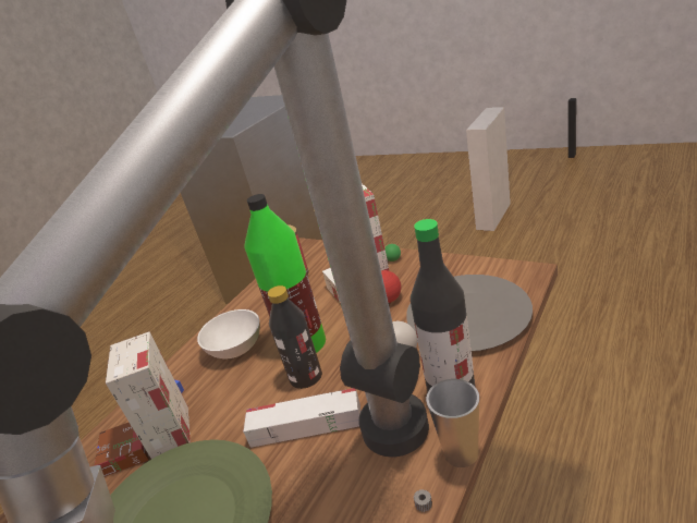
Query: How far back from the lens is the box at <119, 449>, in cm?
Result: approx. 85.4 centimetres
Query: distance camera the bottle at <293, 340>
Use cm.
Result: approx. 87.2 centimetres
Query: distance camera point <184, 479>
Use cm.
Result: approx. 80.7 centimetres
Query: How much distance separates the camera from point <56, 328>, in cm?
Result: approx. 33.6 centimetres
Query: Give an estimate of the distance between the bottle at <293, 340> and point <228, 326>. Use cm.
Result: approx. 27.1 centimetres
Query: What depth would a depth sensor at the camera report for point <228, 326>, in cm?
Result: approx. 109.4 centimetres
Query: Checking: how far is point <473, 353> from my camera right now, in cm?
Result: approx. 91.1 centimetres
